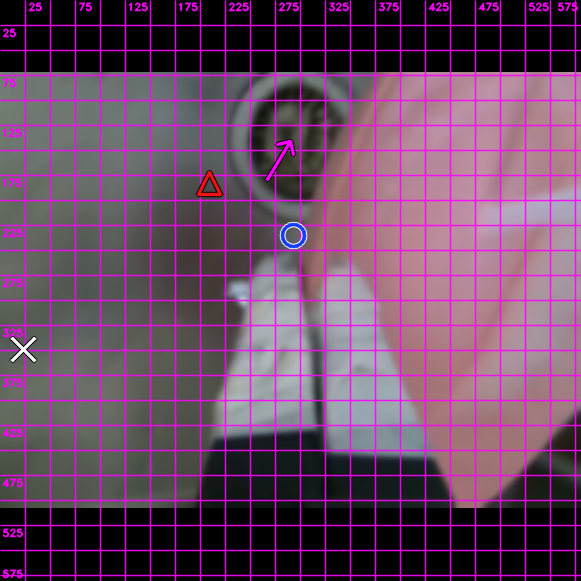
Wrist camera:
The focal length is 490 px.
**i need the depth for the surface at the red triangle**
Around 367 millimeters.

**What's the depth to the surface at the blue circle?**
The depth is 398 millimeters.

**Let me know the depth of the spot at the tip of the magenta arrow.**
I'd say 391 millimeters.

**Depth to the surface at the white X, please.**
The surface at the white X sits about 318 millimeters away.

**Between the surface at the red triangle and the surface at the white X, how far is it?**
Close to 179 millimeters.

